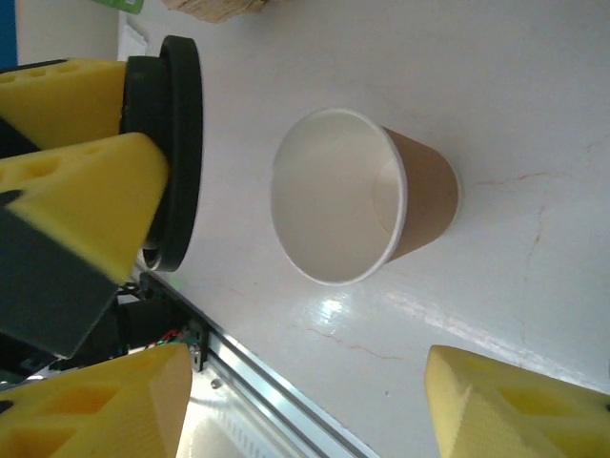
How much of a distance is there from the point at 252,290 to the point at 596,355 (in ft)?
0.943

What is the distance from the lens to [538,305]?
20.2 centimetres

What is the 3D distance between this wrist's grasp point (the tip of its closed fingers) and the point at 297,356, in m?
0.266

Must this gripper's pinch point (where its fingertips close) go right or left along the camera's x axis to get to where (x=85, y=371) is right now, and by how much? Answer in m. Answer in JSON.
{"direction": "left", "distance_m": 0.045}

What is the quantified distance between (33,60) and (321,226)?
63.5cm

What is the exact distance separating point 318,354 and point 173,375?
0.845 feet

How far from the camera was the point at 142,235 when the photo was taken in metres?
0.106

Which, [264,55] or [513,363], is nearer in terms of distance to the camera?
[513,363]

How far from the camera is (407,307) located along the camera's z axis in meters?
0.260

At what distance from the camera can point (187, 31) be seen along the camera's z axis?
45.2 centimetres

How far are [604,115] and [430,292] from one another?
0.436ft

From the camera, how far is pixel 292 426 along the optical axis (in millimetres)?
362

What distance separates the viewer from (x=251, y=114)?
373 millimetres

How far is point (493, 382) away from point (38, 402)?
0.273ft

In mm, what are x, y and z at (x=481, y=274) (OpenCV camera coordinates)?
(107, 27, 222)

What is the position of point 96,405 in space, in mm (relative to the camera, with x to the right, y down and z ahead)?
(-41, 35, 73)

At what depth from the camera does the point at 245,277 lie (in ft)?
1.309

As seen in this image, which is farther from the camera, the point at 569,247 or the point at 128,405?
the point at 569,247

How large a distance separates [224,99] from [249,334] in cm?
25.4

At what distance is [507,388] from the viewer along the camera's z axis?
71 millimetres

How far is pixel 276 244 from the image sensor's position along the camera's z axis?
35.6 centimetres

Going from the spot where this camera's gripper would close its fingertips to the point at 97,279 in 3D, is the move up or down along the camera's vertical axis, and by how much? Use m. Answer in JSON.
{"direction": "up", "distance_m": 0.020}

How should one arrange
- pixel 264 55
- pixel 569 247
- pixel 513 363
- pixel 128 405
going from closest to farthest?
pixel 128 405 < pixel 569 247 < pixel 513 363 < pixel 264 55

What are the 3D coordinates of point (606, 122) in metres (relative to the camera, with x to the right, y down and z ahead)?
(0.144, -0.050, 0.176)

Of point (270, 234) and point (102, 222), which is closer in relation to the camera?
point (102, 222)

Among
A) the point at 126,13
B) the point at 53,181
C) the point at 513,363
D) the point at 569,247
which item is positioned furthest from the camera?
the point at 126,13

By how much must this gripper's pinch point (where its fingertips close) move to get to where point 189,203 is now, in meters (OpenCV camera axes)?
(-0.038, -0.042, 0.026)
